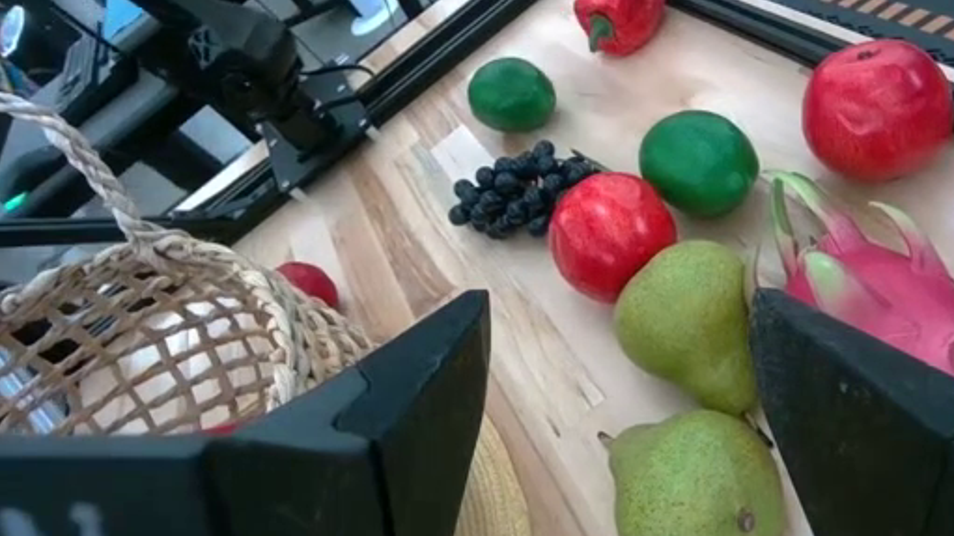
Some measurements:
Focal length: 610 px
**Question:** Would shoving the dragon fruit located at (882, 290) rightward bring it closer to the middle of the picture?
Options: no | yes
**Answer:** no

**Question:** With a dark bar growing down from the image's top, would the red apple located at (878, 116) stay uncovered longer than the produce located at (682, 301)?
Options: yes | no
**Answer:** no

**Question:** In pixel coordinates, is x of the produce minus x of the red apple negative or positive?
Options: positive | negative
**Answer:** negative

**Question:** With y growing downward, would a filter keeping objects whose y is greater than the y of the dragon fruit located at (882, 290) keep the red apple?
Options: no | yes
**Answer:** no

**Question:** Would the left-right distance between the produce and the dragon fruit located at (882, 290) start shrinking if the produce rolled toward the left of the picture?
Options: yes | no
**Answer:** no

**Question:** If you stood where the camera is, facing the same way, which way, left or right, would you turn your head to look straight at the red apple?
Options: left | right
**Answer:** right

